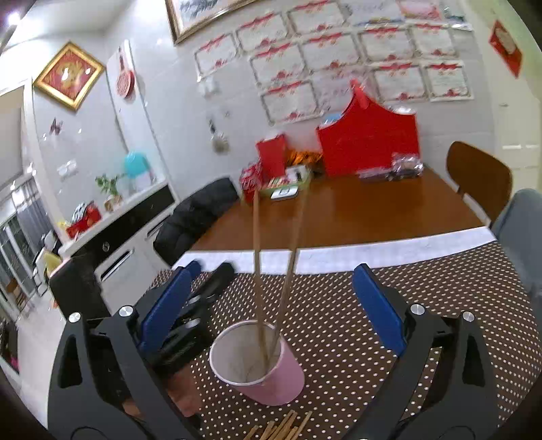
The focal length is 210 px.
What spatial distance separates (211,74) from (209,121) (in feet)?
0.896

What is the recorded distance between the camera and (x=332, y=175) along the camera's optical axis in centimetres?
83.2

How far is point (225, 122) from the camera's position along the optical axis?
105.0 cm

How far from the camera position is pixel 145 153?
4.259ft

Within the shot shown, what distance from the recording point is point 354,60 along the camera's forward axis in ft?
2.314

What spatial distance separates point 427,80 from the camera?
2.032ft

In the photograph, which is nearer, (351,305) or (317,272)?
(351,305)

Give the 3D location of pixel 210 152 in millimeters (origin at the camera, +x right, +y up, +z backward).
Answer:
(-360, 328, -1170)

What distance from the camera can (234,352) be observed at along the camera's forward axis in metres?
0.195

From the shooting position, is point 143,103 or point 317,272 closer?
point 317,272

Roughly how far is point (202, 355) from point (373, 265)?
340mm

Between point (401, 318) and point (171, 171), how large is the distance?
4.944 ft

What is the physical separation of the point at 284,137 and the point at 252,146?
0.188m

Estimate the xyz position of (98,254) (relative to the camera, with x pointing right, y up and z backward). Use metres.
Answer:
(-0.931, -0.247, -0.815)

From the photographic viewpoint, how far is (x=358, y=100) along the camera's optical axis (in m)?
0.622

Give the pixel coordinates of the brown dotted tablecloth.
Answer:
(452, 287)

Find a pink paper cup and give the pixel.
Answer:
(271, 376)

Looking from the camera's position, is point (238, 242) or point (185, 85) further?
point (185, 85)

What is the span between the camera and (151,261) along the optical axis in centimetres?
114.2
